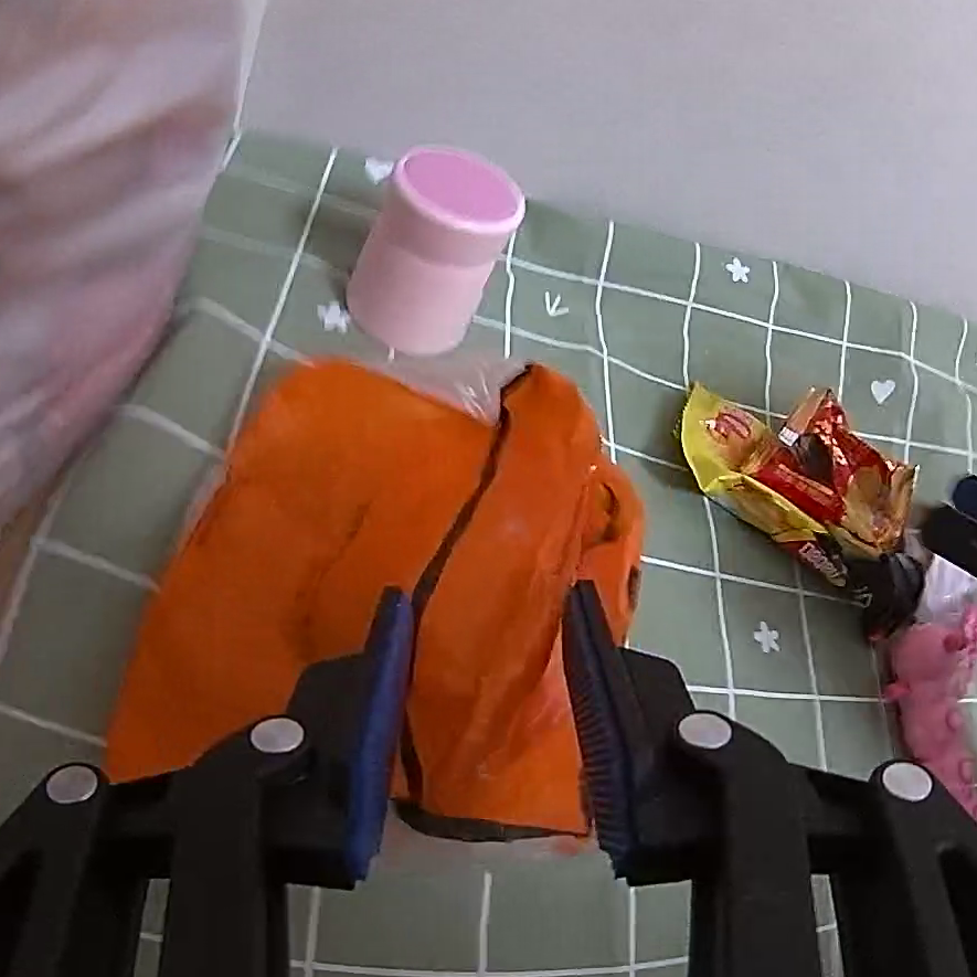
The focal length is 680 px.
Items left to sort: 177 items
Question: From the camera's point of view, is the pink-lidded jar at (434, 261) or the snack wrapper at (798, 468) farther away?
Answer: snack wrapper

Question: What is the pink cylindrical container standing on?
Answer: It is standing on the green cloth with the white grid pattern.

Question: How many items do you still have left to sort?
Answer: I still have 177 items left to sort.

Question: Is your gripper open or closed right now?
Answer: It is open.

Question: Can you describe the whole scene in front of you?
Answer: A green cloth with a white grid and small white hearts and flowers is spread out against a plain pale wall. On it are a folded orange item that looks like it is in clear plastic, a pink cylindrical container, some crumpled shiny wrappers and a pink object at the right edge. A blurry pale pink shape fills the upper left, and two dark gripper jaws reach in from the bottom.

